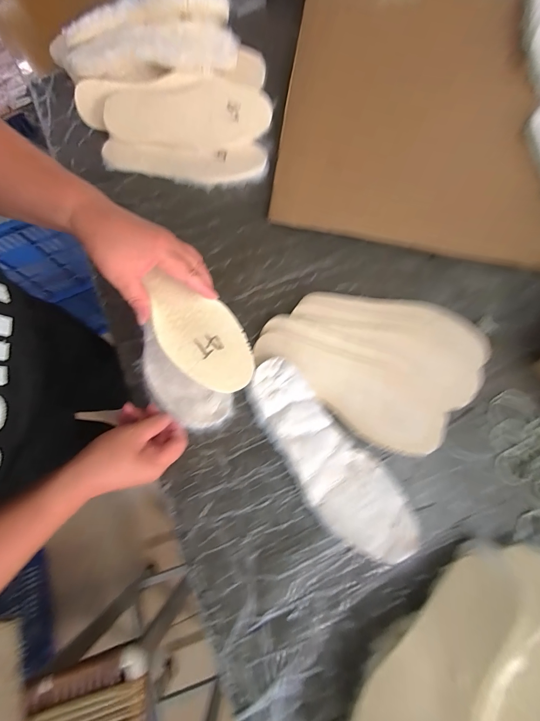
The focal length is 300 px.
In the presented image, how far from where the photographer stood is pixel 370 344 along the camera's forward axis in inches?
15.66

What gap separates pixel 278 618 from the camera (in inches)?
13.01

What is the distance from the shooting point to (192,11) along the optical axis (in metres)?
0.453

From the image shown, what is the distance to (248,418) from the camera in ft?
1.302

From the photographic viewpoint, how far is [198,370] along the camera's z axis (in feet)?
1.086

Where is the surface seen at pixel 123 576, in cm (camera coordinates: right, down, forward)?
(-47.1, 69.4, 96.6)

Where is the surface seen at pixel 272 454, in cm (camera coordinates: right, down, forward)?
(0.3, 11.9, 37.8)

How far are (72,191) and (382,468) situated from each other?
44.5 centimetres

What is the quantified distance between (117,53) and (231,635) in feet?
2.636

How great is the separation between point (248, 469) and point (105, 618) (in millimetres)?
701

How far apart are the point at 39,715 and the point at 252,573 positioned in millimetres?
452

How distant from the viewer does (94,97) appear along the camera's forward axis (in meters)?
0.482

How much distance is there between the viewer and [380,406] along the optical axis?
1.263ft

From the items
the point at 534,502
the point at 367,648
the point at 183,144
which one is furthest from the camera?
the point at 183,144

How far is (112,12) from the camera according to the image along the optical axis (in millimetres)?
451

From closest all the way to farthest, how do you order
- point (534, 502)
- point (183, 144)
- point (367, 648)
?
point (367, 648) → point (534, 502) → point (183, 144)

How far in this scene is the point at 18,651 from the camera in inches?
18.50

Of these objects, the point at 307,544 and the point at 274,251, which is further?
the point at 274,251

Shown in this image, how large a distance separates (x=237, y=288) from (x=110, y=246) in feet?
0.619

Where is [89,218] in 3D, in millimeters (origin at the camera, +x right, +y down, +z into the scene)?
(-172, -135, 287)

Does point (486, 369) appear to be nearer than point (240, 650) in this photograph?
No

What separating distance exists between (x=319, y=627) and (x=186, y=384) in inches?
12.25
